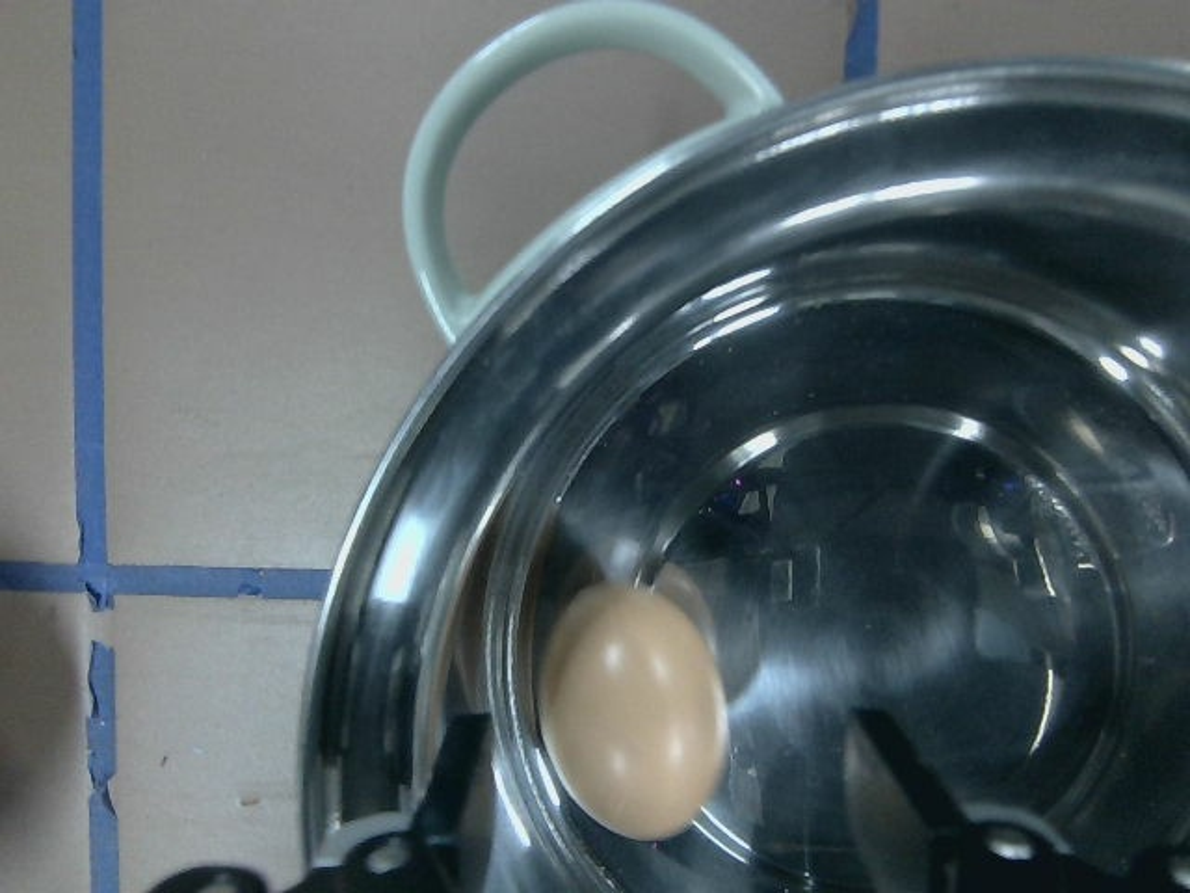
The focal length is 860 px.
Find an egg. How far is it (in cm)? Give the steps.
Location: (629, 693)
Edges: (632, 588), (632, 838)
Span in the image = 838 - 588 = 250 px
True span ~ 5.6 cm
Depth = focal length * true span / span in the image = 860 * 5.6 / 250 = 19.3 cm
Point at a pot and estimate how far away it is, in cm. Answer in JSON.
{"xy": [845, 367], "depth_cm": 21.3}
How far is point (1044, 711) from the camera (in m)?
0.233
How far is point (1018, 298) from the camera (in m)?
0.189
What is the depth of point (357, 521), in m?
0.145
